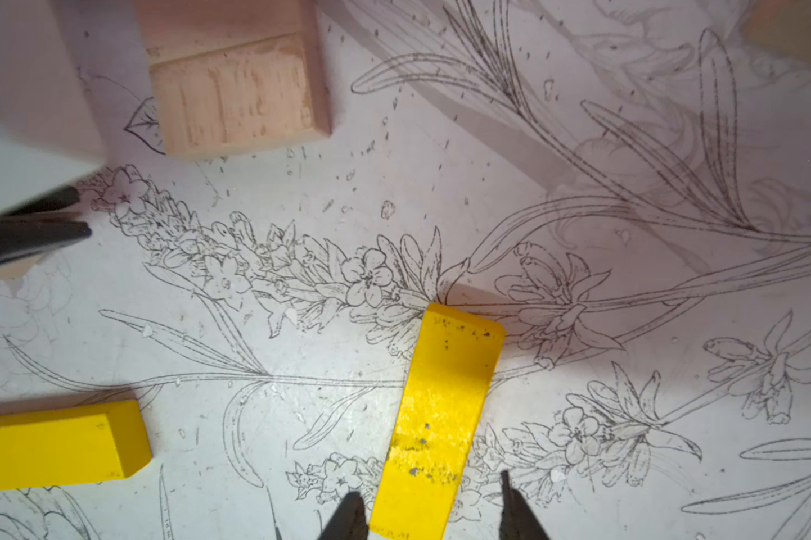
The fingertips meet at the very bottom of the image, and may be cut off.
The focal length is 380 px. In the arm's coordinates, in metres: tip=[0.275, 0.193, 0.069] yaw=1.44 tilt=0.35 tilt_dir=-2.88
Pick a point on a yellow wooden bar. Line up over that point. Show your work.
Yellow wooden bar: pixel (460, 341)
Where the gripper would land: (452, 425)
Error right in the image: about 0.002 m
Error up in the image: about 0.031 m
Image right, in the arm's axes = (cos(yaw), sin(yaw)) = (cos(1.44), sin(1.44)) = (0.130, 0.991)
Image up, in the arm's axes = (-sin(yaw), cos(yaw)) = (-0.991, 0.130)
Move = error right * image right + error up * image up = 0.002 * (0.130, 0.991) + 0.031 * (-0.991, 0.130) = (-0.030, 0.006) m
New position = tip + move = (0.275, 0.193) + (-0.030, 0.006) = (0.245, 0.199) m
Distance to move = sqrt((-0.030)^2 + 0.006^2) = 0.031 m
Lined up before the move (within 0.02 m)? 0.031 >= 0.02, so no
